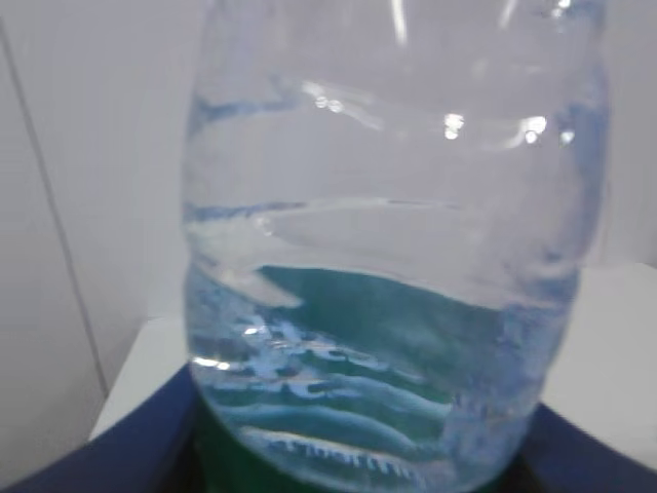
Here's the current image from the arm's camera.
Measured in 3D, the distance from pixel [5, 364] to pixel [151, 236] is 47.7cm.
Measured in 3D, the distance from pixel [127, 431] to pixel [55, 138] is 101.7cm.
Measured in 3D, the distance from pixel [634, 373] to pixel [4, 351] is 126.5cm.
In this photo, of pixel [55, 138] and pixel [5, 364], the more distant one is pixel [5, 364].
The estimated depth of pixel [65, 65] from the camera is 90.7cm.
